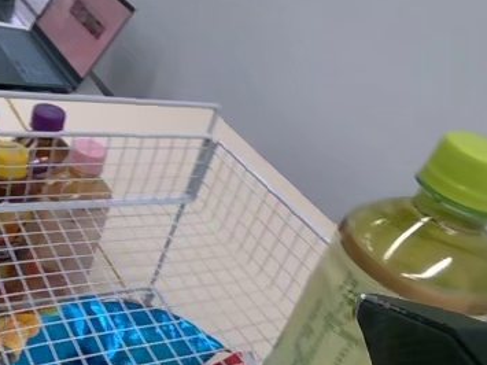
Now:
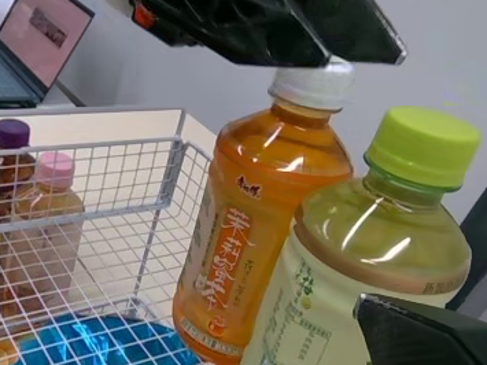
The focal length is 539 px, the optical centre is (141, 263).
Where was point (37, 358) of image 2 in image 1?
[58, 331]
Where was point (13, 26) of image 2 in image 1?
[52, 15]
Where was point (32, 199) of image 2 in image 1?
[63, 182]
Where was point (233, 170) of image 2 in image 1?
moved
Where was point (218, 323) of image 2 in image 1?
moved
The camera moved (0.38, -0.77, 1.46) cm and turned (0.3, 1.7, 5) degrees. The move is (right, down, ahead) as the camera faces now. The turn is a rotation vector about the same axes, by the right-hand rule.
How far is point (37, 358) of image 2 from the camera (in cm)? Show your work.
In image 1: (58, 331)
Lens distortion: small
With the camera's turn undone = (58, 331) rotated by (-0.3, -1.7, -5) degrees = (48, 342)
Shift in y = 342 - 358 = -16 px
Pixels from centre = 342 - 263 = 79 px
Depth = (focal length * move down - pixels from centre * move ahead) / shift = (539 * (-0.77) - 79 * 1.46) / (-16) = (-415.03 - 115.34) / (-16) = -530.37 / (-16) = 33.1 cm
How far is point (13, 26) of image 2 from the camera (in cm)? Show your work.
In image 1: (52, 15)
Lens distortion: small
With the camera's turn undone = (52, 15) rotated by (-0.3, -1.7, -5) degrees = (14, 26)
Shift in x = 14 - 13 = 1 px, too small to triangulate
Estimated depth ≈ 126.4 cm
